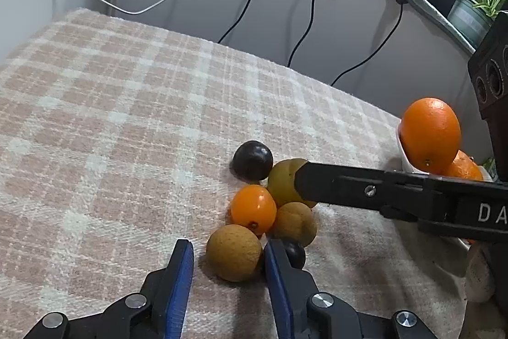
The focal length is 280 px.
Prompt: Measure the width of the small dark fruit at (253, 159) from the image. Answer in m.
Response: 0.024 m

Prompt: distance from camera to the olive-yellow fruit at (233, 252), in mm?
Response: 118 mm

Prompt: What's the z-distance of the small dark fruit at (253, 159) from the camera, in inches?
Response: 6.6 in

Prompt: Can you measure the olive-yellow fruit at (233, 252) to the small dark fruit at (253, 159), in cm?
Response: 6.6 cm

